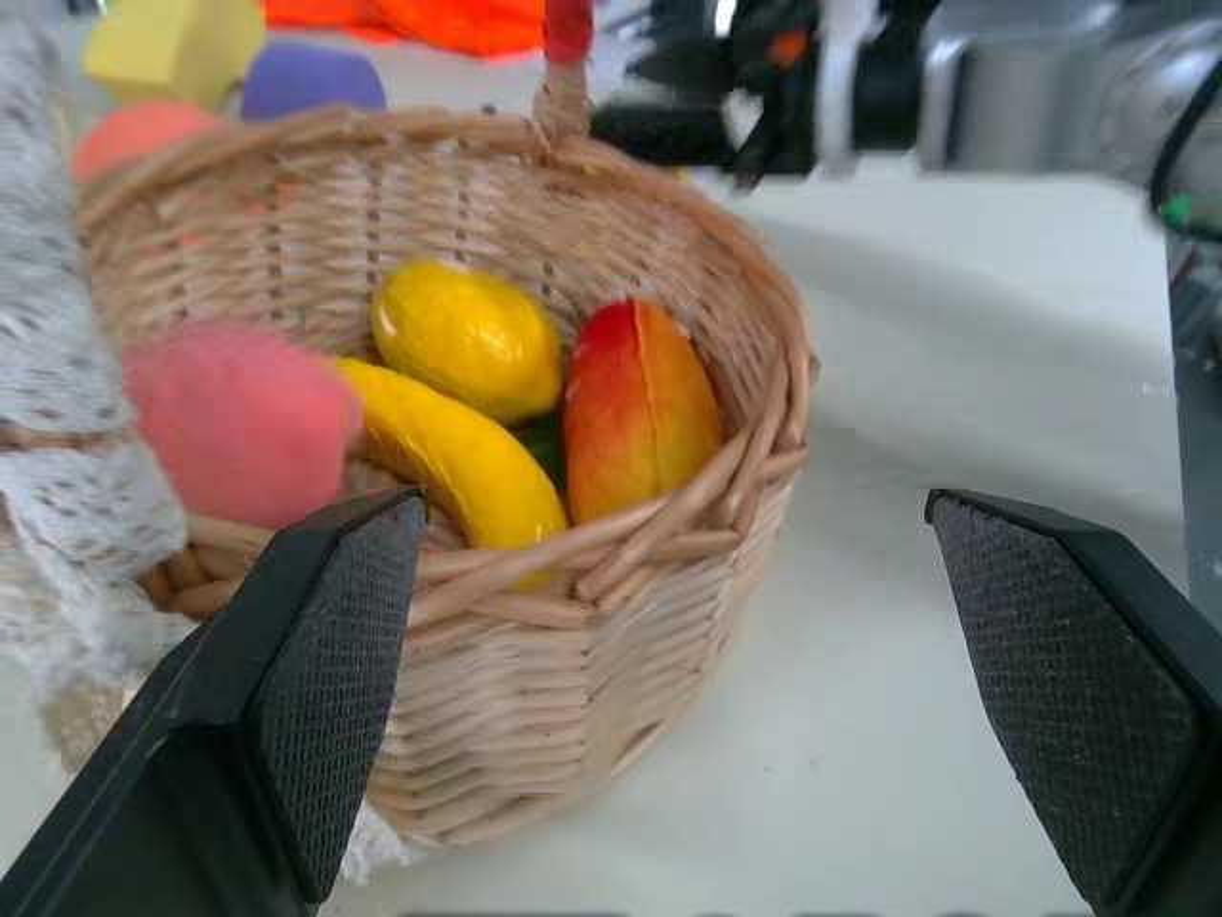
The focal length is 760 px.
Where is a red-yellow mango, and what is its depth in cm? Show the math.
Location: (640, 413)
Edge pixels: (564, 414), (720, 406)
Span in pixels = √((720 − 564)² + (414 − 406)²) = 156 px
Actual span ≈ 4.8 cm
Depth = focal length × actual span / span in pixels = 760 × 4.8 / 156 = 23.4 cm
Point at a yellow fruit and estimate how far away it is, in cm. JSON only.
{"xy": [468, 335], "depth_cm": 25.3}
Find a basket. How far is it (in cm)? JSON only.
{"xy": [632, 633], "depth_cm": 15.2}
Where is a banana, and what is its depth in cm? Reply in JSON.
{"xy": [447, 461], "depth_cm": 22.6}
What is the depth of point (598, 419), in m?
0.227
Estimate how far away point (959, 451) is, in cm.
31.2
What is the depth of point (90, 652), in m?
0.113
